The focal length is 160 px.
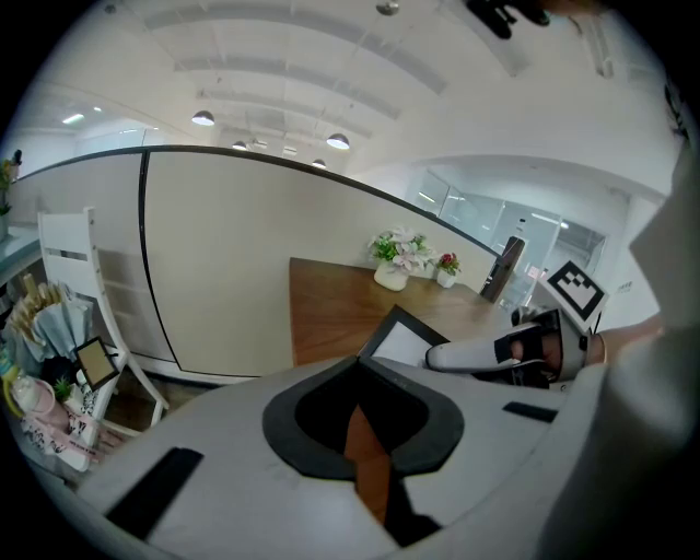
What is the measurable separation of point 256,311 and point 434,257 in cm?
62.5

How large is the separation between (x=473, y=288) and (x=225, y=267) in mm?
1328

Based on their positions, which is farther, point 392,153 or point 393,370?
point 392,153

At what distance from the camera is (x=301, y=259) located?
49.7cm

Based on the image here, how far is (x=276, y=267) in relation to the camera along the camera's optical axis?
484 mm

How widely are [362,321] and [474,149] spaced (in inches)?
107.84

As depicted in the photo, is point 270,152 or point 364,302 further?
point 270,152

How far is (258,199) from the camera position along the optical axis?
385mm

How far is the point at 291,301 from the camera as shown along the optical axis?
305mm

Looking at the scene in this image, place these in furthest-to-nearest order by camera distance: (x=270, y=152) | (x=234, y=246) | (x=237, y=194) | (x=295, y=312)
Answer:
(x=270, y=152) > (x=234, y=246) > (x=237, y=194) > (x=295, y=312)

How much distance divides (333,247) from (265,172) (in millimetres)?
295

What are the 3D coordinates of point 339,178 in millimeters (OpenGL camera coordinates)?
(-37, 288, -441)

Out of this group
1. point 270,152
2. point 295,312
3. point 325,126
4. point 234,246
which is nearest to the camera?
point 295,312

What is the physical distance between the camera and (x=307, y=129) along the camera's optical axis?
11.889 ft

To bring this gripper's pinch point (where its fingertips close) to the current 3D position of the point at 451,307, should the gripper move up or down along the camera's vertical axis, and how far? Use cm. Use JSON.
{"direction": "down", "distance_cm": 5.3}

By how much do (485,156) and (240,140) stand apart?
5.869 metres

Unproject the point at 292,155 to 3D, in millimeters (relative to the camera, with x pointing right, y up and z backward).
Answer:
(-1799, 3660, -4161)

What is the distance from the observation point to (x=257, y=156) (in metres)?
0.339

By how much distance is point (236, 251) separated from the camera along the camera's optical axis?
42.0 cm

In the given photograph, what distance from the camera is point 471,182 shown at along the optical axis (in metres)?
2.929

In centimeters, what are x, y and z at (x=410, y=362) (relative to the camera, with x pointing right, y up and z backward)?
(6.3, -9.3, -16.1)

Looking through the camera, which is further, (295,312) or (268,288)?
(268,288)

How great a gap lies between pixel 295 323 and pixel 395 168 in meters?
3.825

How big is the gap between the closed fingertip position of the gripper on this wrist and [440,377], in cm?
5.5

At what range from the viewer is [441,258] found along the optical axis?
0.718 m

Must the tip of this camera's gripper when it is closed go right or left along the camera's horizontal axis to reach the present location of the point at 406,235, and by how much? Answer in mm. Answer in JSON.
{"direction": "right", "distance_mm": 147}

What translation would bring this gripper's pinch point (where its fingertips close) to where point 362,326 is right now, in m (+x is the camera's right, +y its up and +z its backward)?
(0.011, -0.039, -0.189)
